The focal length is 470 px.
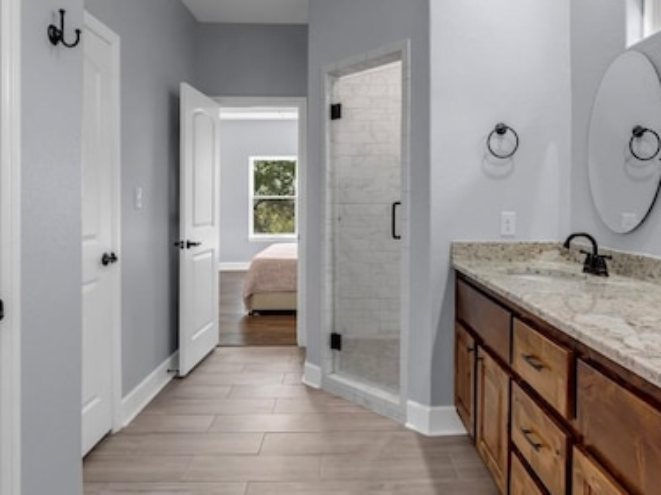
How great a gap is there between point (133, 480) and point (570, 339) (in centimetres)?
193

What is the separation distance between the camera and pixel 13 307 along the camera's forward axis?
1386 mm

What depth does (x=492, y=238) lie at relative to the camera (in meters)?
2.44

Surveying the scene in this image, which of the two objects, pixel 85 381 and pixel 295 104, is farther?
pixel 295 104

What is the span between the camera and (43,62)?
1.45m

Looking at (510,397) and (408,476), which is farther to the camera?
(408,476)

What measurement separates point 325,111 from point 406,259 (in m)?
1.09

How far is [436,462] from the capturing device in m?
2.28

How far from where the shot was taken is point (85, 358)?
236 centimetres

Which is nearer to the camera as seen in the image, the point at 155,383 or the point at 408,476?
the point at 408,476

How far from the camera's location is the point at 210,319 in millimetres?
3820

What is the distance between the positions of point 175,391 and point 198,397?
0.20m

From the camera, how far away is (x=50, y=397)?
1.60 metres

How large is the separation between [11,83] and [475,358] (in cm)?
197

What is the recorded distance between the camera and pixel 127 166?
268cm

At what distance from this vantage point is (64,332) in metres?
1.66

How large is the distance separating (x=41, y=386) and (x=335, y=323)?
1844 millimetres

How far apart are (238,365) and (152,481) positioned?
4.70 feet

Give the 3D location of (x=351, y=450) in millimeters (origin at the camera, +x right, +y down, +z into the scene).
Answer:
(112, 973, 2397)

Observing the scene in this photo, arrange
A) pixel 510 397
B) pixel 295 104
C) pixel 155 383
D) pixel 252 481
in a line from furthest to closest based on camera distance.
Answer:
1. pixel 295 104
2. pixel 155 383
3. pixel 252 481
4. pixel 510 397

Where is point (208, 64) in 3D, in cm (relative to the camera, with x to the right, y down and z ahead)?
(-101, -155, 383)

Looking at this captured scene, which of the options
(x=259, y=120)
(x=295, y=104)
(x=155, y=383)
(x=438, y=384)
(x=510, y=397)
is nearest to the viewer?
(x=510, y=397)

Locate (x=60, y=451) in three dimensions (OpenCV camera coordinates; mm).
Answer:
(-889, 666, 1673)
